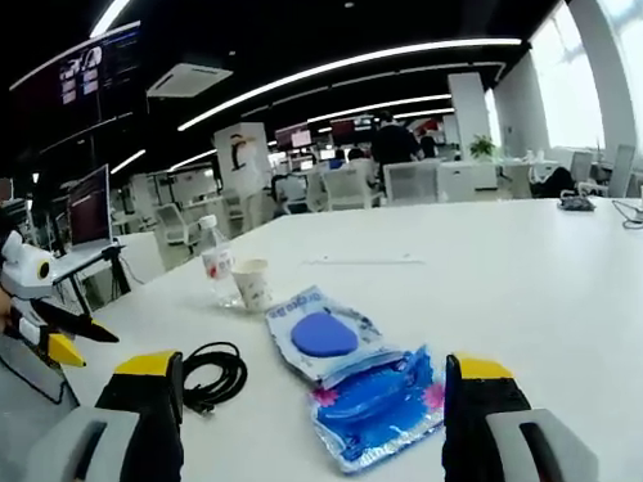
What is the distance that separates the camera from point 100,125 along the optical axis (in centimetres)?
57.5

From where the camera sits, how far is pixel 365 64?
428.3cm

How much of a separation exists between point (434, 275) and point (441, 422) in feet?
1.070

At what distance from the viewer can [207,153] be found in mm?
5257

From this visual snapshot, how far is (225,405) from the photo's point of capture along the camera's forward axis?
9.95 inches

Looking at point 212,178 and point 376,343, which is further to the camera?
point 212,178

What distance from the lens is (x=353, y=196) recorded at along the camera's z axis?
283.5 cm

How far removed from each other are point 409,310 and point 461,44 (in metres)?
4.433

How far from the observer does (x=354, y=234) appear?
833 millimetres

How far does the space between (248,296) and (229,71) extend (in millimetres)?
3525

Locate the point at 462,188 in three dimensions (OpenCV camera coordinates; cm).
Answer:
(162.9, -60.1, 279.7)

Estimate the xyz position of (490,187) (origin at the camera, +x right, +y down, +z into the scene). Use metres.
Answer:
(3.342, -1.049, 4.537)

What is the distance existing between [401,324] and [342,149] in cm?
339.0

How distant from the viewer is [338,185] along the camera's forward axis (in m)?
2.899

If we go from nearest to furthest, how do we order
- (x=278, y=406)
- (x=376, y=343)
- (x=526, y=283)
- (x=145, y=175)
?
(x=278, y=406) → (x=376, y=343) → (x=526, y=283) → (x=145, y=175)

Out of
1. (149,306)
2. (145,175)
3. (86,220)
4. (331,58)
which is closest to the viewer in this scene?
(149,306)

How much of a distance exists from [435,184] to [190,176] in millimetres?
4997

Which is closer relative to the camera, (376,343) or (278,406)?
(278,406)

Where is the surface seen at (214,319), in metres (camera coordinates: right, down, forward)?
(-0.196, 0.145, 0.456)

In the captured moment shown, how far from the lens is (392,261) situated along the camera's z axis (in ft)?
1.900

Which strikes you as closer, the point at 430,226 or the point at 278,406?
the point at 278,406

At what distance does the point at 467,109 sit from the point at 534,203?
5.004 meters

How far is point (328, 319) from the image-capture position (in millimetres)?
386
